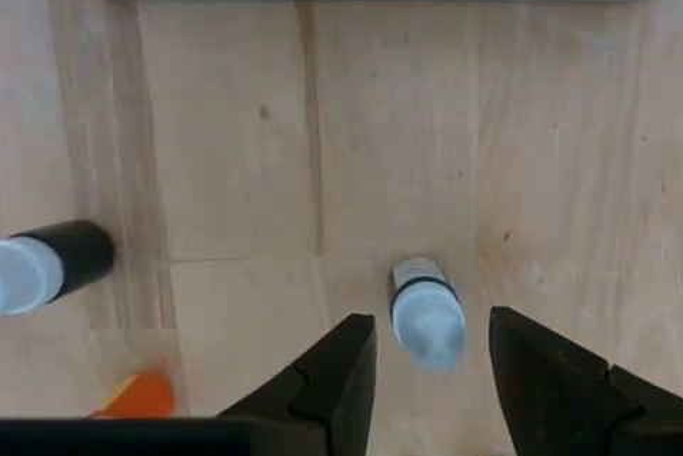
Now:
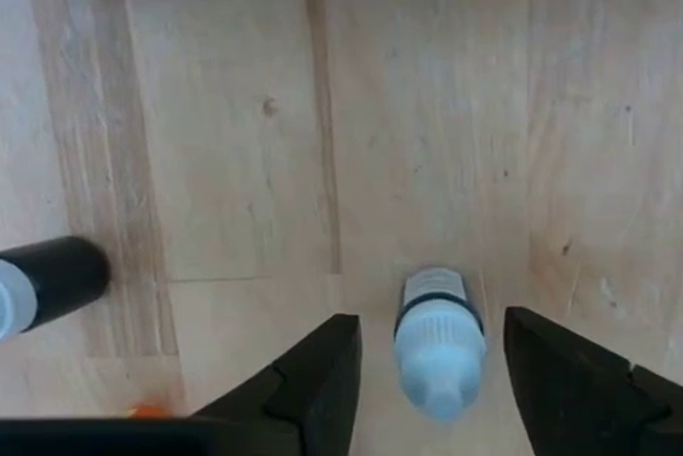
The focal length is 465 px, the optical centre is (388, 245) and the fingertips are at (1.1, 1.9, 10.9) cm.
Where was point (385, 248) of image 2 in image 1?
[362, 235]
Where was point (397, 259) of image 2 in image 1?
[372, 244]
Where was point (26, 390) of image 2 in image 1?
[29, 360]
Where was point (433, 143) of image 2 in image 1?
[403, 149]
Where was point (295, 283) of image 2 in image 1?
[283, 264]
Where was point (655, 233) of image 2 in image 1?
[574, 225]
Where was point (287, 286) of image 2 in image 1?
[277, 266]
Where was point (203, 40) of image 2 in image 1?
[208, 54]
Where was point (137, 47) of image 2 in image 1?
[148, 57]
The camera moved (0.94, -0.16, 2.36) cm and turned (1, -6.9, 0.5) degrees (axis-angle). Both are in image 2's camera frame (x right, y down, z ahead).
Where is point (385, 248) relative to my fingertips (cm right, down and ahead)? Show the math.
Match in image 1: (362, 235)
Lens distortion: small
With the camera's turn undone = (362, 235) rotated by (-1, 6.9, -0.5) degrees = (418, 243)
Parallax in x = 418 - 385 = 33 px
Pixels from centre = 418 - 388 = 30 px
Depth = (focal length * move right - pixels from centre * move ahead) / parallax = (465 * 0.94 - 30 * 2.36) / 33 = (437.1 - 70.8) / 33 = 366.3 / 33 = 11.1 cm
Right of the camera = (x - centre x) * depth / focal length = (385 - 388) * 11.1 / 465 = -0.1 cm
Down from the camera = (y - centre y) * depth / focal length = (248 - 245) * 11.1 / 465 = 0.1 cm
Offset = (right, down, depth) - fingertips = (-0.1, 0.1, 11.1) - (1.1, 1.9, 10.9) = (-1.2, -1.8, 0.2) cm
Between the fingers? maybe
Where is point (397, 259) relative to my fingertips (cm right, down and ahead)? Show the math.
Match in image 1: (372, 244)
Lens distortion: small
With the camera's turn undone = (372, 244) rotated by (-1, 6.9, -0.5) degrees = (428, 252)
Parallax in x = 428 - 397 = 31 px
Pixels from centre = 428 - 388 = 40 px
Depth = (focal length * move right - pixels from centre * move ahead) / parallax = (465 * 0.94 - 40 * 2.36) / 31 = (437.1 - 94.4) / 31 = 342.7 / 31 = 11.1 cm
Right of the camera = (x - centre x) * depth / focal length = (397 - 388) * 11.1 / 465 = 0.2 cm
Down from the camera = (y - centre y) * depth / focal length = (259 - 245) * 11.1 / 465 = 0.3 cm
Offset = (right, down, depth) - fingertips = (0.2, 0.3, 11.1) - (1.1, 1.9, 10.9) = (-0.9, -1.6, 0.2) cm
Between the fingers? maybe
